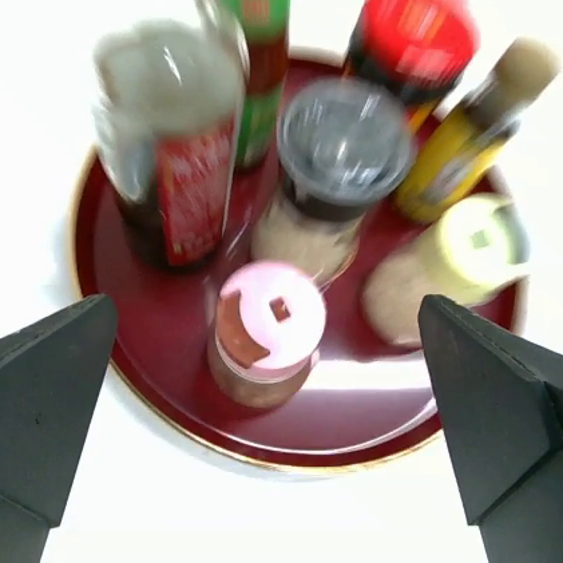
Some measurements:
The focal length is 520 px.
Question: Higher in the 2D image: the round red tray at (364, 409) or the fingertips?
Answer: the fingertips

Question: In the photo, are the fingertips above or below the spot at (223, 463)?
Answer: above

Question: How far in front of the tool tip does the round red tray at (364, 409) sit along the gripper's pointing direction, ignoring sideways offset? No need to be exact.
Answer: 45 millimetres

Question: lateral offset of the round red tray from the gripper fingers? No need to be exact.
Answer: 56 millimetres right

